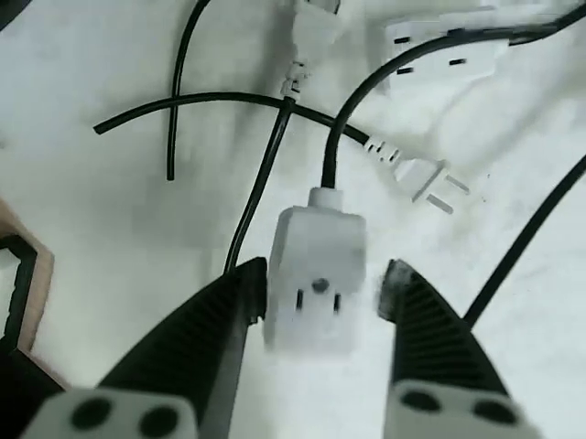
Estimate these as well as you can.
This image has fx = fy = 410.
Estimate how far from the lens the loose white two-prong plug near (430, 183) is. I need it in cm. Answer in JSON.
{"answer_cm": 20.8}
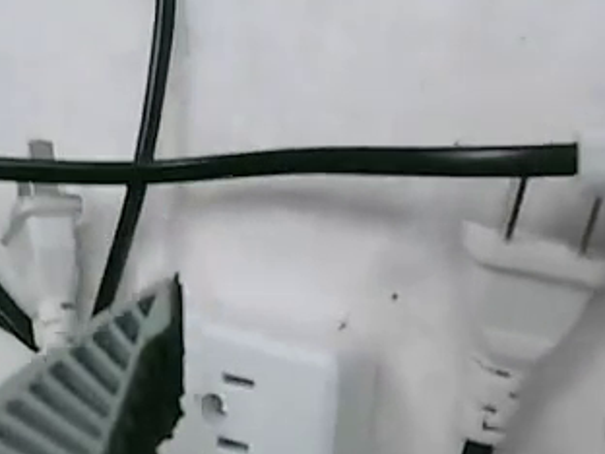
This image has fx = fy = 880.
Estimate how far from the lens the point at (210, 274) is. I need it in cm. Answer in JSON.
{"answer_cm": 17.5}
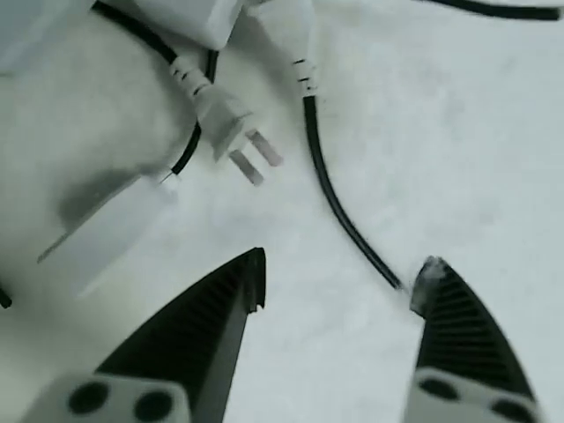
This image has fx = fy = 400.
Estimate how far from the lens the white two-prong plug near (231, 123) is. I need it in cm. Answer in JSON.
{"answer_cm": 14.3}
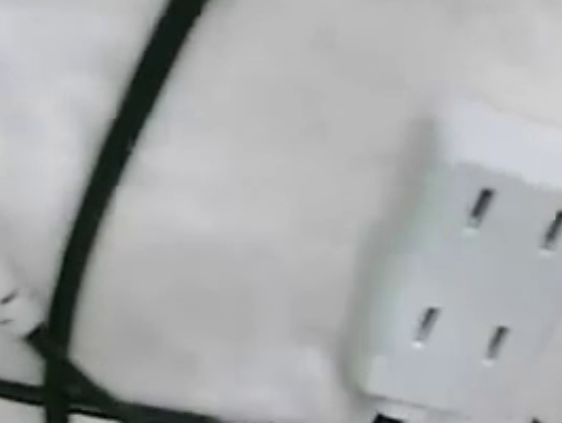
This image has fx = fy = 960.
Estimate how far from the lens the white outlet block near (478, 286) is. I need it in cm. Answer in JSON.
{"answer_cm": 15.3}
